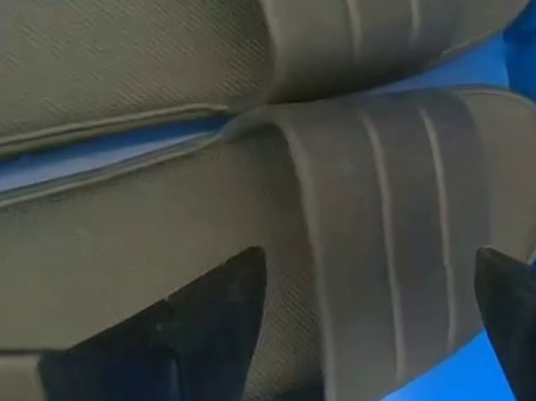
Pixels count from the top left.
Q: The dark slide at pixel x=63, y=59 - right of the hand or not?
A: no
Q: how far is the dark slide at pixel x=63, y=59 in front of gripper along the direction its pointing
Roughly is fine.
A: Ignoring sideways offset, the dark slide at pixel x=63, y=59 is ahead of the fingertips along the tool axis by 3 centimetres.
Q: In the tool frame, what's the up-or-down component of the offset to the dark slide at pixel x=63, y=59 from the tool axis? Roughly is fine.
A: Relative to where the jaws point in the wrist view, the dark slide at pixel x=63, y=59 is 5 centimetres up.
